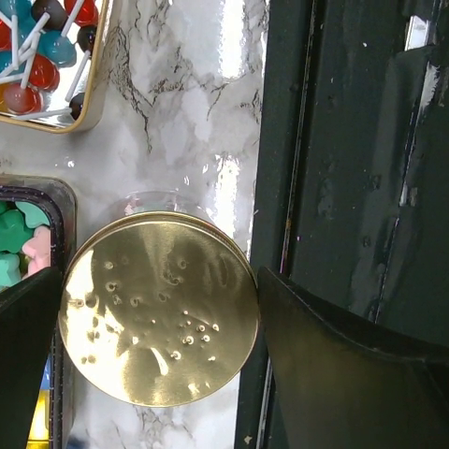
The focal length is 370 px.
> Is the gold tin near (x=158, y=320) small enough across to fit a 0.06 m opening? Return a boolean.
false
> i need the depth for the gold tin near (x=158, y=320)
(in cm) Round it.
15 cm
